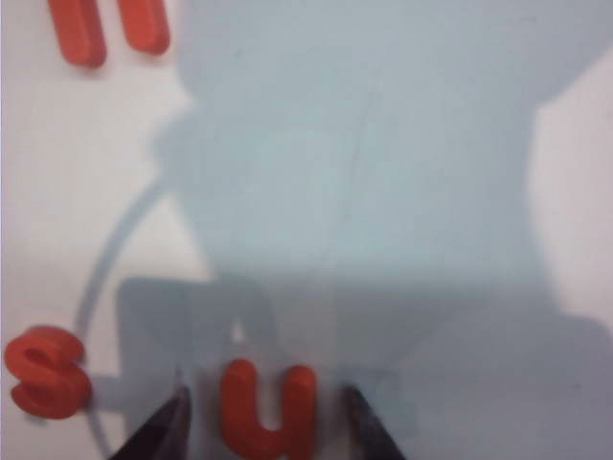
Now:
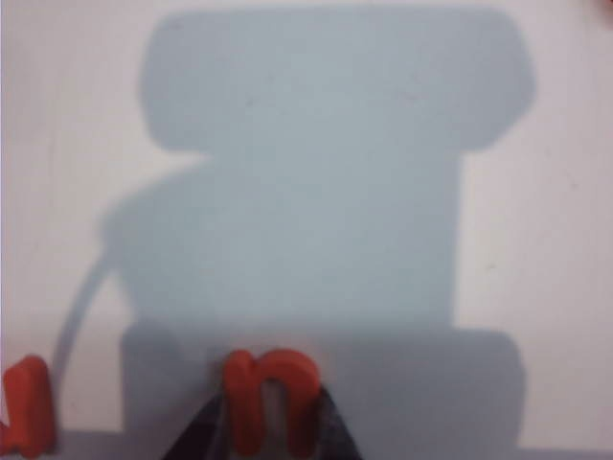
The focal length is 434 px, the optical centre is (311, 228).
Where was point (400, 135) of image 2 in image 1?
out of view
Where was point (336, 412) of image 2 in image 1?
on the gripper
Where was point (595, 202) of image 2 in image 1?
out of view
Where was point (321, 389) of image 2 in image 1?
on the gripper
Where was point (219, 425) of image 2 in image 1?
on the gripper
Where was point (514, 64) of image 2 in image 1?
out of view
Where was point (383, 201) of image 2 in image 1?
out of view
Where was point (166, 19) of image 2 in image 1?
out of view
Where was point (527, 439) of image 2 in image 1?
out of view
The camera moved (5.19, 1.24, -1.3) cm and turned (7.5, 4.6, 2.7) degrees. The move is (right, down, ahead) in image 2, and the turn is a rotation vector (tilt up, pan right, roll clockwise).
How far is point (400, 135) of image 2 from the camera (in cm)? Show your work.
Same point in image 1: out of view, so can't triangulate
Depth ≈ 9.2 cm
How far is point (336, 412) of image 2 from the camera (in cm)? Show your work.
Same point in image 1: it moves with the camera, so can't triangulate
Depth ≈ 8.7 cm
